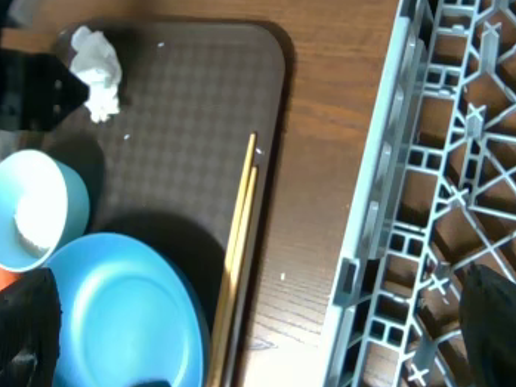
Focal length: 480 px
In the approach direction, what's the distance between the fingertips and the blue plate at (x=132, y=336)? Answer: about 258 mm
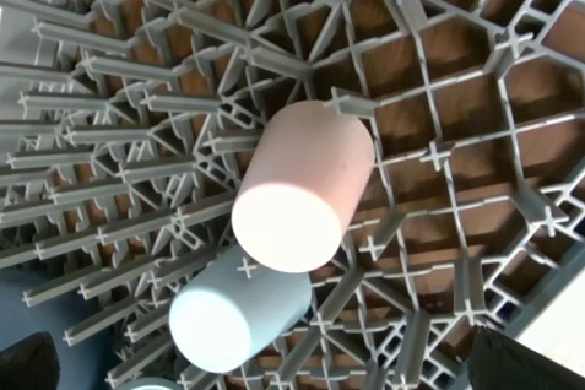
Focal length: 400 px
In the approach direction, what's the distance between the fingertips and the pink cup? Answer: about 123 mm
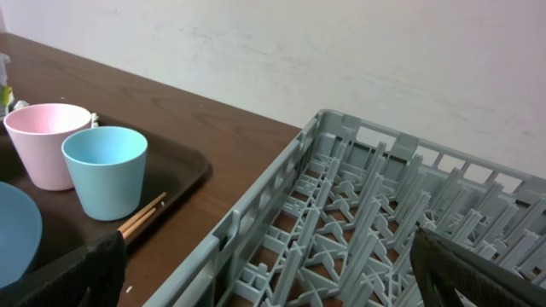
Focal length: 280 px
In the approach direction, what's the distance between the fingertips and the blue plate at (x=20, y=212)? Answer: about 125 mm
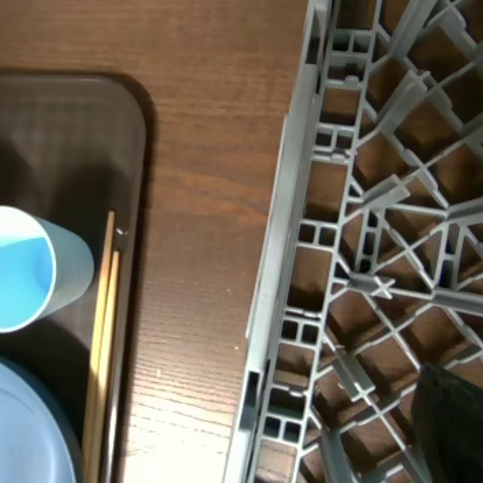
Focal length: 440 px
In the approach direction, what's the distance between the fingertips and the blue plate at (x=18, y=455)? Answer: about 175 mm
